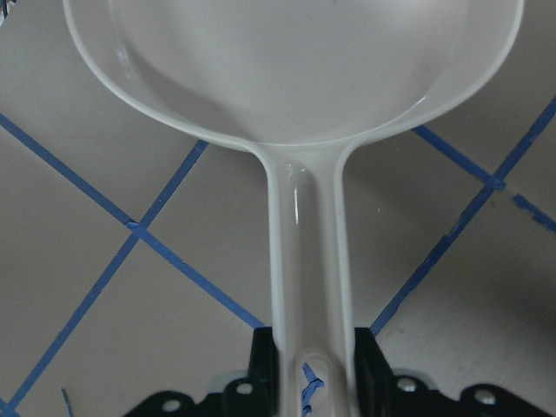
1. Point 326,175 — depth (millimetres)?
154 mm
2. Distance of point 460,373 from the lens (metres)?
0.378 m
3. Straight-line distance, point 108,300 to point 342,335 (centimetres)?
33.1 cm
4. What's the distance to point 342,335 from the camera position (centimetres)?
14.0 cm
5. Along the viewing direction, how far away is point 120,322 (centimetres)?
40.3 cm
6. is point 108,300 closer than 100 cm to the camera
yes
